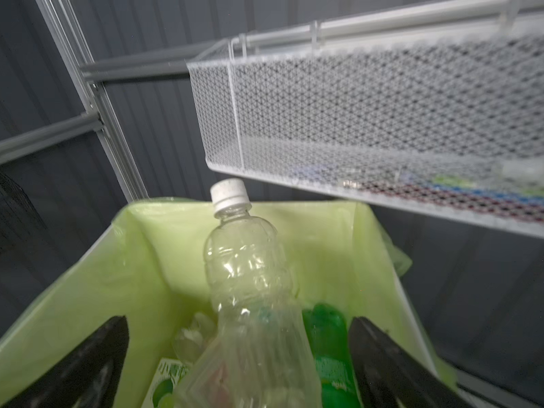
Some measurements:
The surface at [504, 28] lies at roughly 8in from the camera.
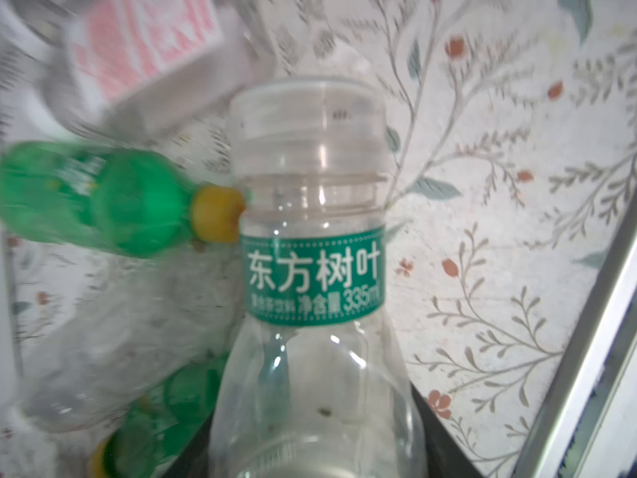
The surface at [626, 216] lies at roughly 5in from the camera.
